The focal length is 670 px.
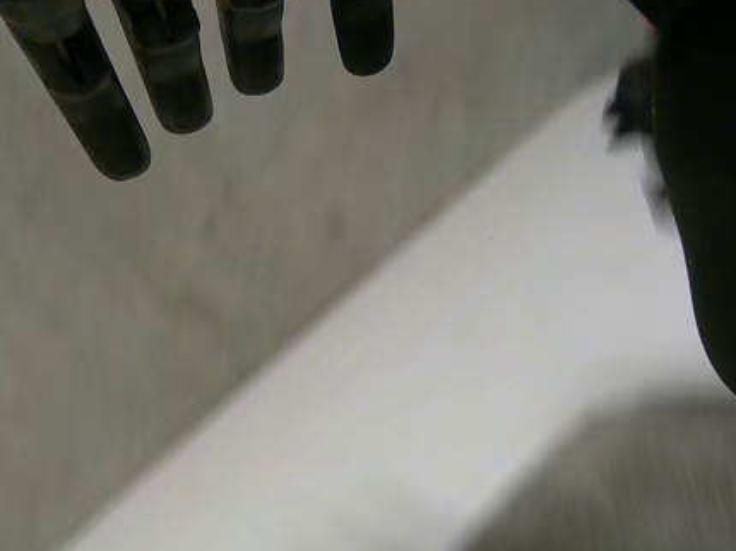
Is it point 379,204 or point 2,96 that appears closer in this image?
point 2,96

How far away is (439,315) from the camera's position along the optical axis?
0.51 m

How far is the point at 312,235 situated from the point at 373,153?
0.12 metres

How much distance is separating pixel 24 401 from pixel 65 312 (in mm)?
85

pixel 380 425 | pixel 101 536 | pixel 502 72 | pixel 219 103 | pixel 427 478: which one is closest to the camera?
pixel 427 478

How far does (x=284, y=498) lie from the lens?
1.356 feet

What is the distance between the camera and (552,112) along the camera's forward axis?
82.1 cm

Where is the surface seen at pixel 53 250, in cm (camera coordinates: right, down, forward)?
(-27.6, -2.1, 59.8)

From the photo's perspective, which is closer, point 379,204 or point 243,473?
point 243,473

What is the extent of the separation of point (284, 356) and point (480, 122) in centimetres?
40.0

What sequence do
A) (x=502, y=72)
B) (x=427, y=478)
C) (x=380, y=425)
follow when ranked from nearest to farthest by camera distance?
(x=427, y=478) → (x=380, y=425) → (x=502, y=72)

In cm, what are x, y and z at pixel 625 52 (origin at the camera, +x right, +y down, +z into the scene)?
(36.5, -31.5, 96.4)

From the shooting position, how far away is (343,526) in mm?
358

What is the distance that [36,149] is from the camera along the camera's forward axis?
1.942 ft

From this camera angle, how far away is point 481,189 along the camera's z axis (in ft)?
2.38

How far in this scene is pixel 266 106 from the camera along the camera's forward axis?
69.7 centimetres

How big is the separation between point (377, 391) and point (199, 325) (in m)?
0.27

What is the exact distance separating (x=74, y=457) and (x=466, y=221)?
428 mm

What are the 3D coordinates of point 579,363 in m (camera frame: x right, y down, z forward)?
(0.117, 0.049, 0.365)

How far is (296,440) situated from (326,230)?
313 millimetres

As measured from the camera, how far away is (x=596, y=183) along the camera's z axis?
55.7 cm

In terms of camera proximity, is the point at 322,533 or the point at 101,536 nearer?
the point at 322,533

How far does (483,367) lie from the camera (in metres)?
0.42
